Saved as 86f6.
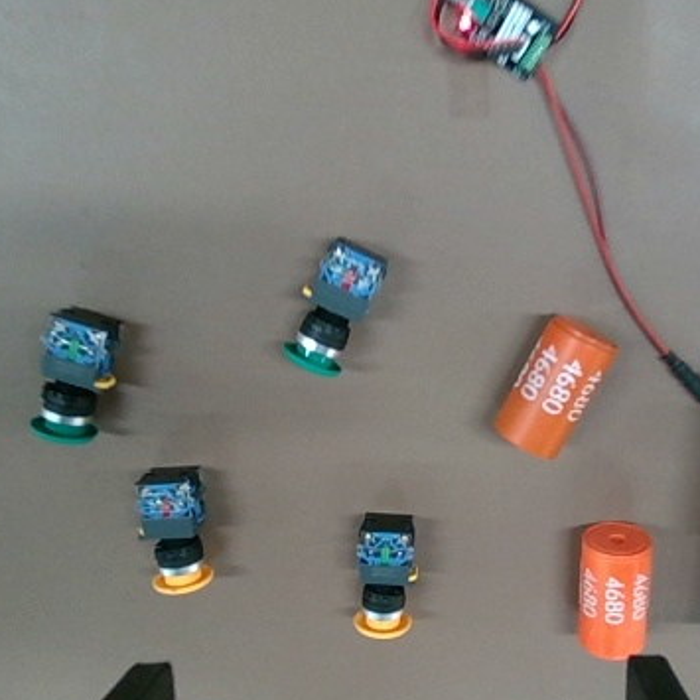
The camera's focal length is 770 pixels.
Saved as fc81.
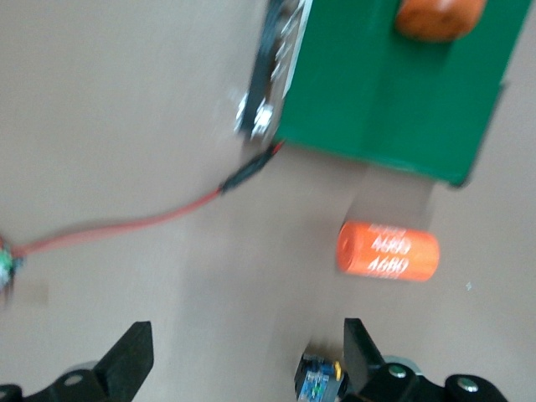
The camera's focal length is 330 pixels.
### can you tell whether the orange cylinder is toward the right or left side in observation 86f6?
right

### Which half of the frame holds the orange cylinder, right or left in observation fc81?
right

